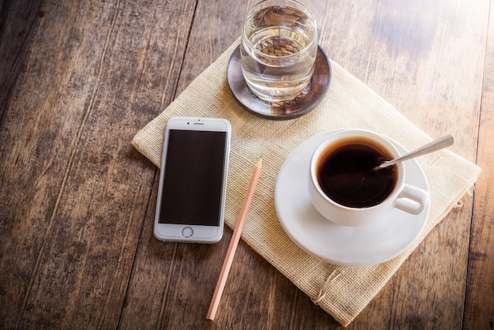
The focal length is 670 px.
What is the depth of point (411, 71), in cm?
76.6
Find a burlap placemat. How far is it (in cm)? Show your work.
Pixel: (278, 146)
Edge pixels: (172, 103), (423, 238)
Apparent size = √((423 − 172)² + (238 − 103)²) = 285 px
Real size ≈ 30.9 cm
Depth = focal length × real size ÷ apparent size = 670 × 30.9 ÷ 285 = 72.6 cm
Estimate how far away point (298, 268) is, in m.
0.680
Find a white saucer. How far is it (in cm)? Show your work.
Pixel: (334, 234)
Edge pixels: (275, 193), (413, 240)
Apparent size = √((413 − 275)² + (240 − 193)²) = 146 px
Real size ≈ 14.4 cm
Depth = focal length × real size ÷ apparent size = 670 × 14.4 ÷ 146 = 66.1 cm
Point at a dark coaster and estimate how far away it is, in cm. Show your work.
Pixel: (286, 106)
Edge pixels: (231, 91), (327, 89)
Apparent size = √((327 − 231)² + (91 − 89)²) = 96 px
Real size ≈ 10.5 cm
Depth = focal length × real size ÷ apparent size = 670 × 10.5 ÷ 96 = 73.3 cm
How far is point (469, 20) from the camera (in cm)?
78.1
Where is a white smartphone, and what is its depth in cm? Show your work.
Pixel: (193, 180)
Edge pixels: (185, 241), (200, 118)
Apparent size = √((200 − 185)² + (241 − 118)²) = 124 px
Real size ≈ 13.3 cm
Depth = focal length × real size ÷ apparent size = 670 × 13.3 ÷ 124 = 71.9 cm
